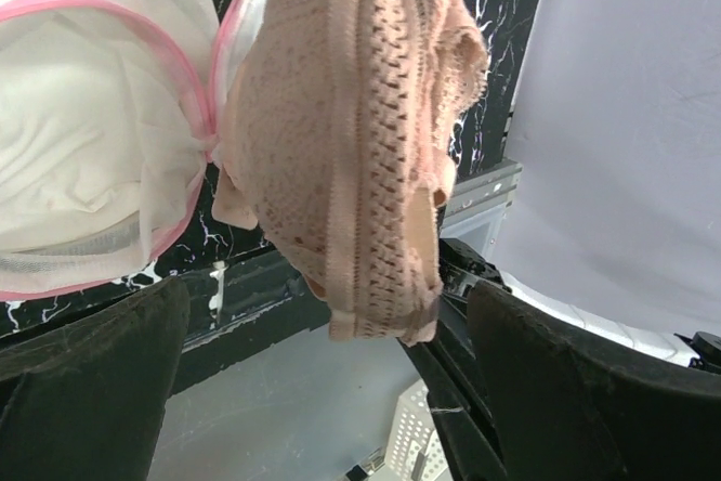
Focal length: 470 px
Q: Give me the fingertip distance to the laundry bag seen at (50, 115).
A: Distance from the claw tips to the laundry bag seen at (50, 115) is estimated at 0.186 m.
